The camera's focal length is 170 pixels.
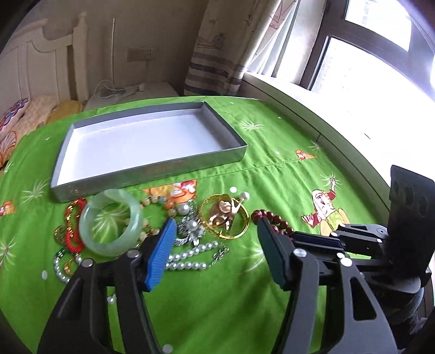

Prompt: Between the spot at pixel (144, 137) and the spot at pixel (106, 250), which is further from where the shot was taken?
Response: the spot at pixel (144, 137)

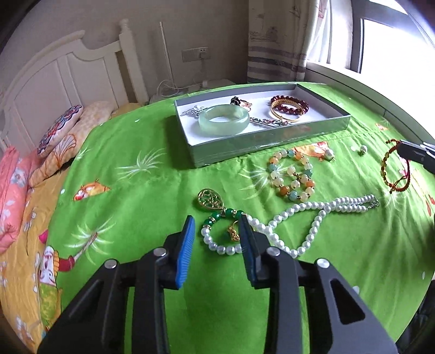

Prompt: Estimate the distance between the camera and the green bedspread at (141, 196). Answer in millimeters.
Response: 173 mm

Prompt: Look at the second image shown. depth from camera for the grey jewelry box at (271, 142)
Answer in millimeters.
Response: 199 mm

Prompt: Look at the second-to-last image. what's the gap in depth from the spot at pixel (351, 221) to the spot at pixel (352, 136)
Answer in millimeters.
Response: 125 mm

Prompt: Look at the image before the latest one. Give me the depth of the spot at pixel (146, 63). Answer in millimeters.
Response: 765 mm

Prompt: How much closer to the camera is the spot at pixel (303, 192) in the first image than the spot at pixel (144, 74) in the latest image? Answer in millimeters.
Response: 553 mm

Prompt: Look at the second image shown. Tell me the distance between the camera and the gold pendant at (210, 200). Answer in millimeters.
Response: 158 mm

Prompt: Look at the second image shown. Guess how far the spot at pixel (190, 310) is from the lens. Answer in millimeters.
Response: 95 mm

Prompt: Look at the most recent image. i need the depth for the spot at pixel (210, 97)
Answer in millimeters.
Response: 301 mm

